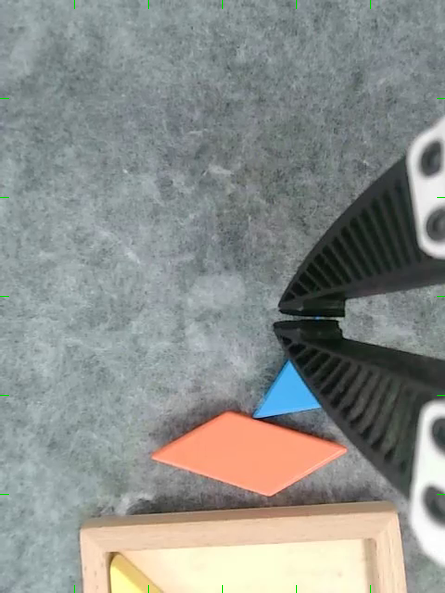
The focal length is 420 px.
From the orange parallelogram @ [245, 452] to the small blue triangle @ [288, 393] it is 0.028 metres.
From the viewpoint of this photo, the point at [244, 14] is 0.182 metres away.
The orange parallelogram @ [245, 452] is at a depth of 0.162 metres.
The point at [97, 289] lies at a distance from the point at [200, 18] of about 0.126 metres.
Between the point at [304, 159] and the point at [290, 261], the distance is 0.043 metres.
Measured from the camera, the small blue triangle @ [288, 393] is 0.163 metres away.
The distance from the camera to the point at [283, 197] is 0.175 metres.
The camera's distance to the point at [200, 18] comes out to 0.183 metres.
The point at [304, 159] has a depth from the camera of 0.176 metres.
